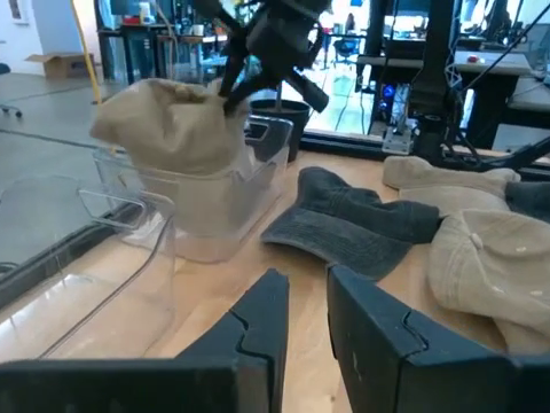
(1) Nearer to camera: the spot at (543,116), or the beige hat seen at (170,124)?
Solution: the beige hat seen at (170,124)
(2) please estimate depth for the spot at (516,75)
Solution: about 984 millimetres
(3) What is the distance between the spot at (516,75) and the beige hat seen at (170,124), measured point to point?
Solution: about 995 millimetres
(4) Compute the depth of the spot at (490,115) in camera coordinates.
Solution: about 1037 millimetres
(5) Depth of the spot at (132,316) from the viewer?
Solution: about 333 millimetres
(6) Would you say the spot at (482,121) or the spot at (142,54) is farther from the camera?
Solution: the spot at (142,54)
(7) Is the camera more than 10000 millimetres away from the spot at (96,46)? True or false?
Solution: false
